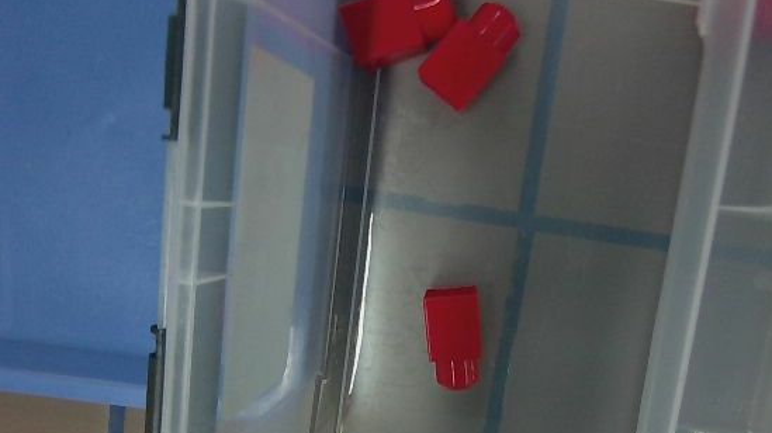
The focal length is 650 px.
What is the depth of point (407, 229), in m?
0.393
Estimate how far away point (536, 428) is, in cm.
41.8
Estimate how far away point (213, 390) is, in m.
0.259
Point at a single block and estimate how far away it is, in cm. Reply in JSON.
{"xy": [453, 336], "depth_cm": 37.1}
